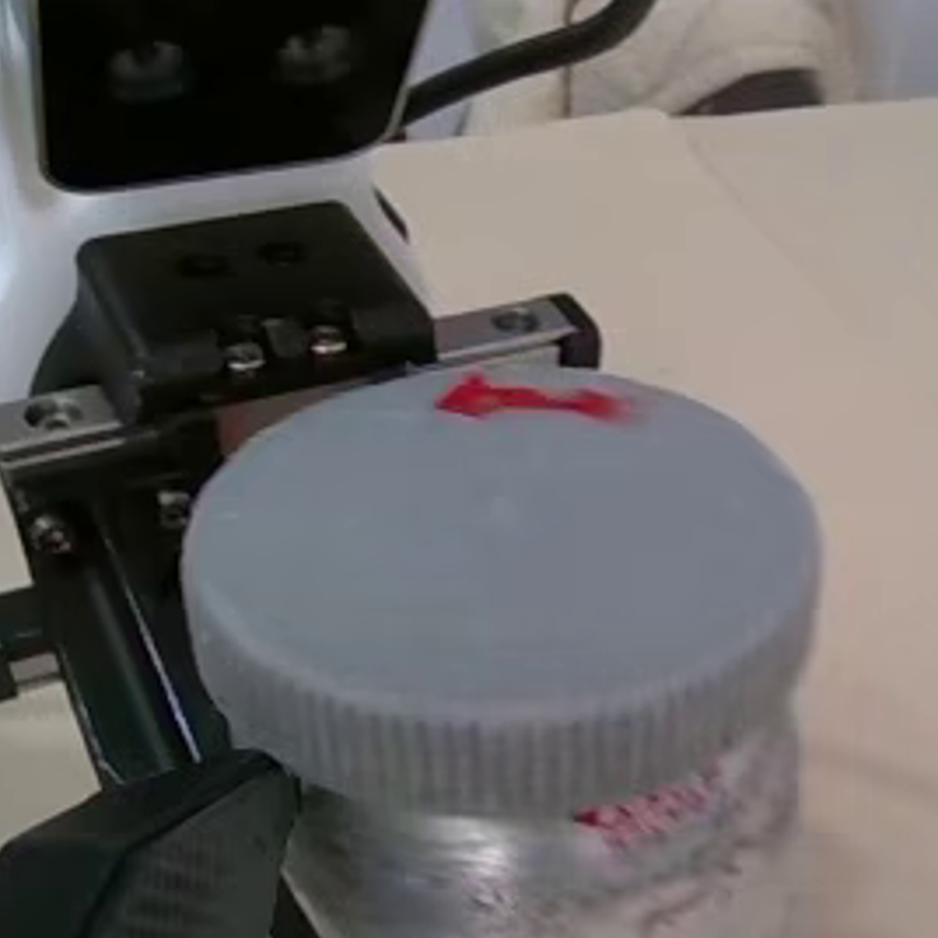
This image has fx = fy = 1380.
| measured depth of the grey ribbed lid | 10.7 centimeters. |
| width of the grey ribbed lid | 4.9 centimeters. |
